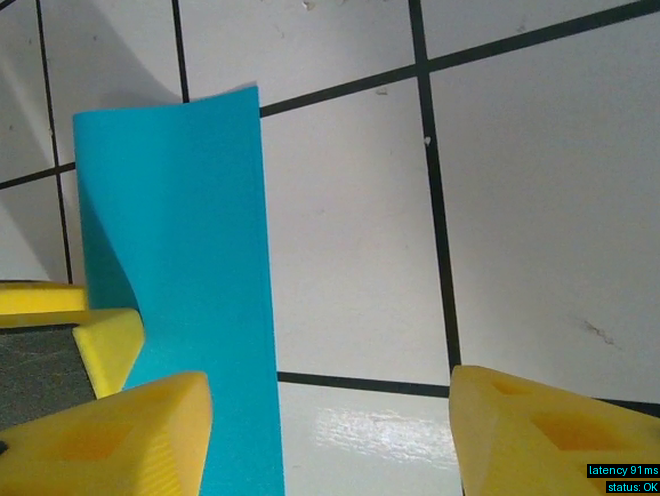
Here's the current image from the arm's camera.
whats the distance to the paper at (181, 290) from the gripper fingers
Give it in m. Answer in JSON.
{"result_m": 0.118}
